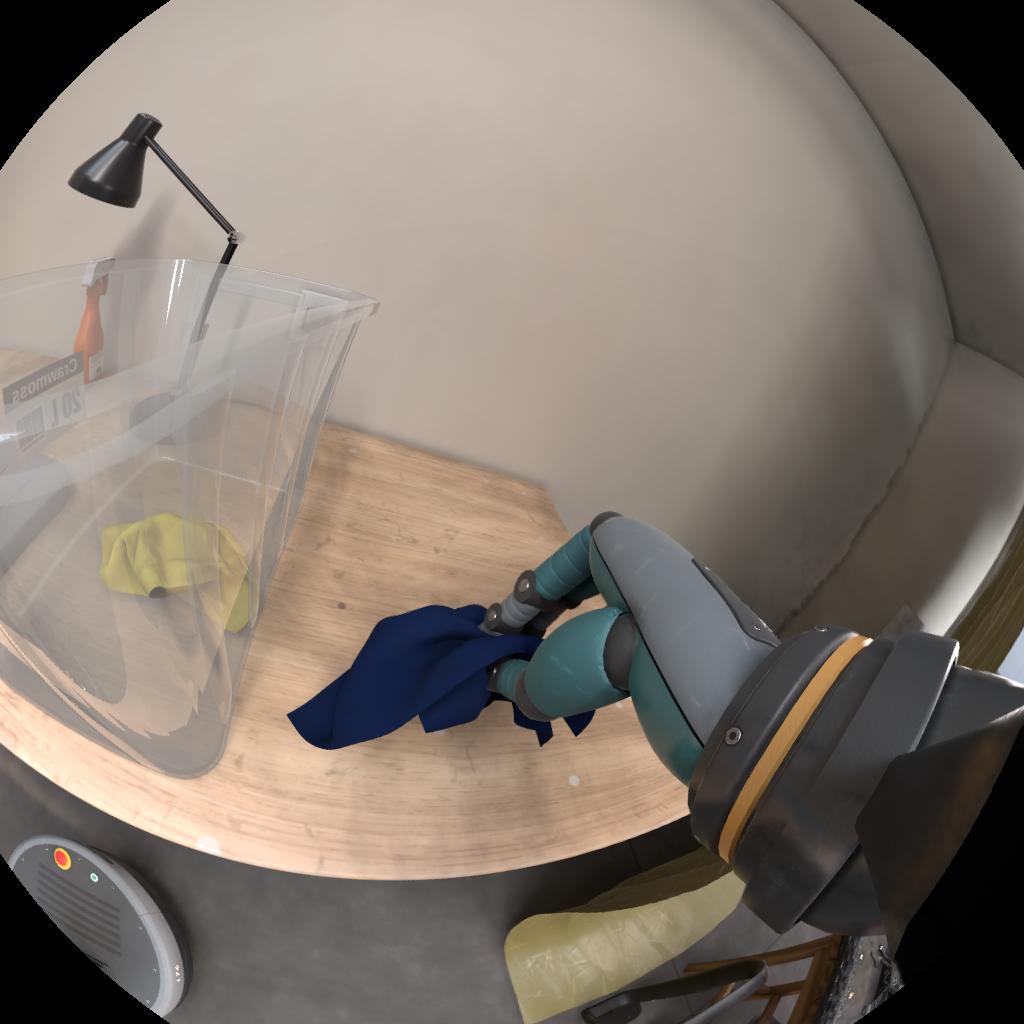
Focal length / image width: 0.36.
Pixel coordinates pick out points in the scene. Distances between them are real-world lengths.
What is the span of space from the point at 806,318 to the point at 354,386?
1032mm

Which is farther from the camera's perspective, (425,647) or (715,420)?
(715,420)

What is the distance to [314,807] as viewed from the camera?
156mm

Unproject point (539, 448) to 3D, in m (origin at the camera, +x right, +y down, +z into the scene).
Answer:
(0.053, -0.122, 0.702)

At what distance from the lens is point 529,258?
499mm

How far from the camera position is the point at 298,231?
39.0 cm

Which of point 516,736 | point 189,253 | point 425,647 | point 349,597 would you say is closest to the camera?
point 425,647

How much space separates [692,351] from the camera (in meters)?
0.640

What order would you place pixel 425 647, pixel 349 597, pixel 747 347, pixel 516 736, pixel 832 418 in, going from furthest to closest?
pixel 832 418, pixel 747 347, pixel 349 597, pixel 516 736, pixel 425 647

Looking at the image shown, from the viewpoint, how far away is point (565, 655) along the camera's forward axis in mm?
98

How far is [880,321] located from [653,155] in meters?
0.964

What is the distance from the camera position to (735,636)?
71mm

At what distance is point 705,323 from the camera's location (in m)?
0.609

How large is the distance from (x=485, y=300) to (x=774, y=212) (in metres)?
0.687

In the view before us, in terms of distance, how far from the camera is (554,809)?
0.220m

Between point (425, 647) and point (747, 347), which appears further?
point (747, 347)

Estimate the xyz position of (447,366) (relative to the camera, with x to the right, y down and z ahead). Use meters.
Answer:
(-0.107, -0.242, 0.579)

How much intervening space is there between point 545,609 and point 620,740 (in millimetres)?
239

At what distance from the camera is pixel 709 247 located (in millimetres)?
516

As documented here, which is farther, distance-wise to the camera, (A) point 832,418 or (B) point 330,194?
(A) point 832,418

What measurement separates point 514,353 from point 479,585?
39.4 cm

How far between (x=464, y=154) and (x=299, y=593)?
2.093ft

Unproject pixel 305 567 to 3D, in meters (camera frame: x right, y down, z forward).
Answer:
(-0.200, 0.054, 0.319)
